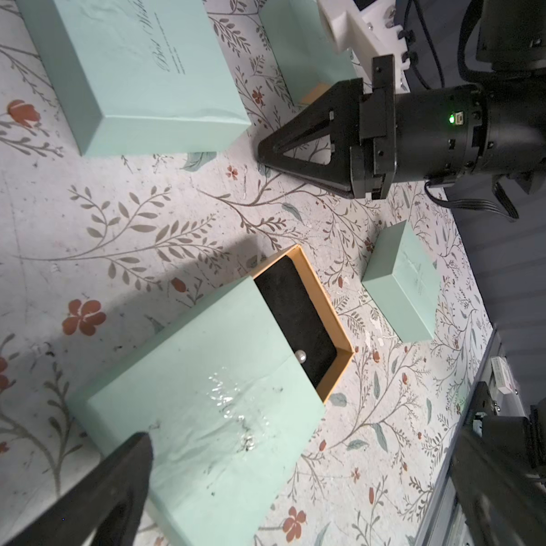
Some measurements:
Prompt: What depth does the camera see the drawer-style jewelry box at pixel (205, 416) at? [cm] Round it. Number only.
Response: 13

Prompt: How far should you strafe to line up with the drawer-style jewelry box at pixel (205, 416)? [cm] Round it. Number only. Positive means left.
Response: +4

